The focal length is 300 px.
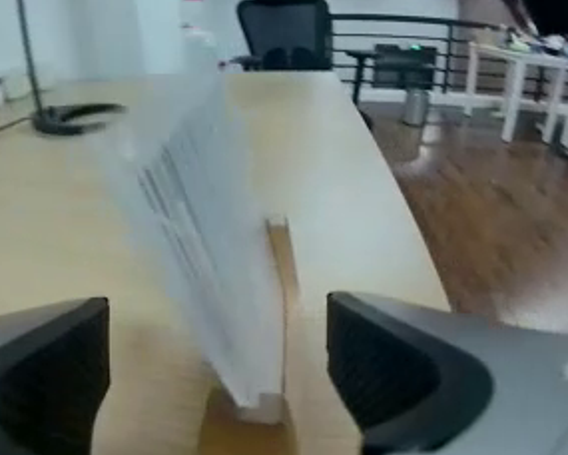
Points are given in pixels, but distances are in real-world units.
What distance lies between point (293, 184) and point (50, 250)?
0.22 m

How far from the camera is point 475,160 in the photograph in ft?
6.68

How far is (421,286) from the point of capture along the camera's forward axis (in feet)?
0.68

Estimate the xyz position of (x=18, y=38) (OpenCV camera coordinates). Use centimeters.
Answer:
(-80.3, -54.5, 56.9)

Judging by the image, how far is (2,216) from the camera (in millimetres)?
211

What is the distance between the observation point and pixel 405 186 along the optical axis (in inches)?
66.69

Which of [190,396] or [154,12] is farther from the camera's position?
[154,12]

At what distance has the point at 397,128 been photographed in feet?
8.09

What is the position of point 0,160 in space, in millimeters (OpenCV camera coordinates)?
(-381, -69, 291)

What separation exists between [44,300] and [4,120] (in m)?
0.55

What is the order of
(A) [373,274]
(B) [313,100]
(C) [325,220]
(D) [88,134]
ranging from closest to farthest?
(A) [373,274]
(C) [325,220]
(D) [88,134]
(B) [313,100]

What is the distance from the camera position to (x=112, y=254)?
203 mm

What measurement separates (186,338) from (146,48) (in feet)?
4.02

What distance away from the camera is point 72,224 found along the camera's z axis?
0.22 meters

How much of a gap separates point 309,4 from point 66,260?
1560 millimetres

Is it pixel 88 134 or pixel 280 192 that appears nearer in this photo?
pixel 280 192

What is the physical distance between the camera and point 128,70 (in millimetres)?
1000

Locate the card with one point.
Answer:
(206, 234)
